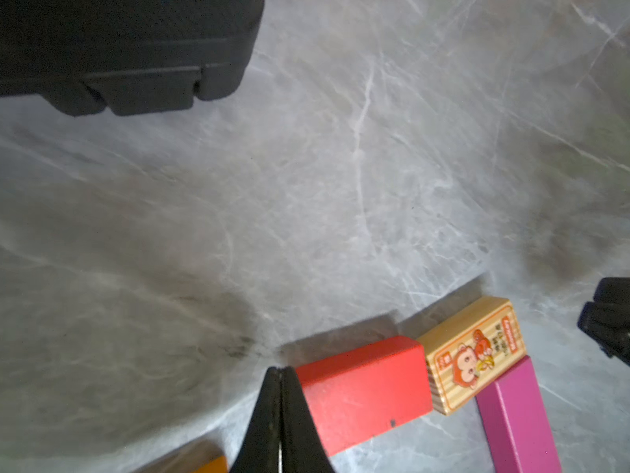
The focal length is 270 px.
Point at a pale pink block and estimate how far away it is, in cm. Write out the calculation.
Location: (510, 403)
Endpoints: (485, 430), (545, 413)
Size in pixels = √((545 - 485)² + (430 - 413)²) = 62 px
Physical size ≈ 3.1 cm
Depth = focal length · physical size / size in pixels = 270 · 3.1 / 62 = 13.5 cm
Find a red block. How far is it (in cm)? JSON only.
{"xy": [365, 388], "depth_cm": 11.2}
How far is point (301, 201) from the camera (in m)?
0.125
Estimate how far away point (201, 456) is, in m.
0.105
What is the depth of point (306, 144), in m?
0.128
